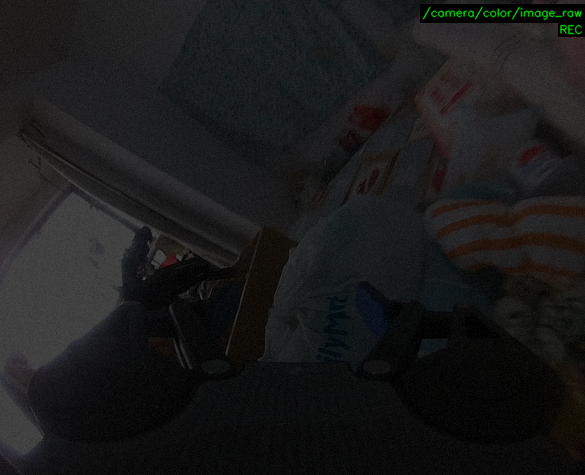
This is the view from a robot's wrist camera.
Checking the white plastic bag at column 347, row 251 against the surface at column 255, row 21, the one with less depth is the white plastic bag at column 347, row 251.
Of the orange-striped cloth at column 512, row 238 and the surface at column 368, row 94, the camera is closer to the orange-striped cloth at column 512, row 238.
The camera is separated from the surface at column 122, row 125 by 1.51 meters.
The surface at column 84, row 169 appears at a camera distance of 1.48 meters.
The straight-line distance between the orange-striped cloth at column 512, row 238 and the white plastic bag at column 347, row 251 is 0.15 meters.
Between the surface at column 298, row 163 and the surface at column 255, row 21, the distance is 1.11 meters.
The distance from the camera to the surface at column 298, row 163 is 2.08 meters.
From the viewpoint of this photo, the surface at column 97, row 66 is 1.54 meters away.
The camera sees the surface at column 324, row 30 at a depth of 1.37 meters.
